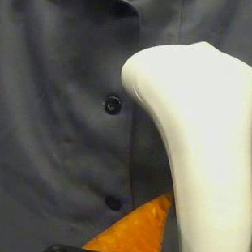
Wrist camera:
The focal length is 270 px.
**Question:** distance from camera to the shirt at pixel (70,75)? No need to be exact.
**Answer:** 234 mm

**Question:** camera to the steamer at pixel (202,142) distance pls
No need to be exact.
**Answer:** 121 mm

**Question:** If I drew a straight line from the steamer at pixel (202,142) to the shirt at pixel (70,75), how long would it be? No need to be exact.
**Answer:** 154 mm

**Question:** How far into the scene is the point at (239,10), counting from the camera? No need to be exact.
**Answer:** 196 mm

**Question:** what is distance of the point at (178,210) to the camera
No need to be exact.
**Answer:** 118 mm

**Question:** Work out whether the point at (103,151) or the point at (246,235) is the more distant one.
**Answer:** the point at (103,151)

